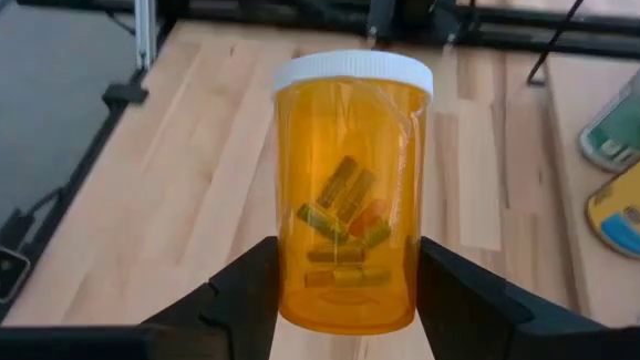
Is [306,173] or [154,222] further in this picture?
[154,222]

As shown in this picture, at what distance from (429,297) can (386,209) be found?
0.025m

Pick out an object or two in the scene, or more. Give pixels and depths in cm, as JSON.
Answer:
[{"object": "orange bottle", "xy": [349, 197], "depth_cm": 8.7}]

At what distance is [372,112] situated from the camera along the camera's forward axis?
0.086 m

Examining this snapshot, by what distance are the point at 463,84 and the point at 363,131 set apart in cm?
45.4

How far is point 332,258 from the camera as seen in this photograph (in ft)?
0.287

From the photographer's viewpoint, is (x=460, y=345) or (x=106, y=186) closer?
(x=460, y=345)

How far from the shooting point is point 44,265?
1.197ft

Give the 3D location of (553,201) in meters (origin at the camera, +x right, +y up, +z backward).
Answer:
(0.254, -0.023, -0.392)

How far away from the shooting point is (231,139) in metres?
0.446

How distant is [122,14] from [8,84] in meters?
1.629

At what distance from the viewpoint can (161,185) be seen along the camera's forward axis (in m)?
0.413

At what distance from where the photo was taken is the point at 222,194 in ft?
1.328

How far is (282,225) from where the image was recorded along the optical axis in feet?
0.311

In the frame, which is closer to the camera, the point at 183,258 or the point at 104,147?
the point at 183,258

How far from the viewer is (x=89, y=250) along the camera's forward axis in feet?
1.222

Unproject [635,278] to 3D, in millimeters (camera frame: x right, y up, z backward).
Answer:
(266, -83, -302)

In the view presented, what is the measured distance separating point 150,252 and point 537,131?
470 millimetres
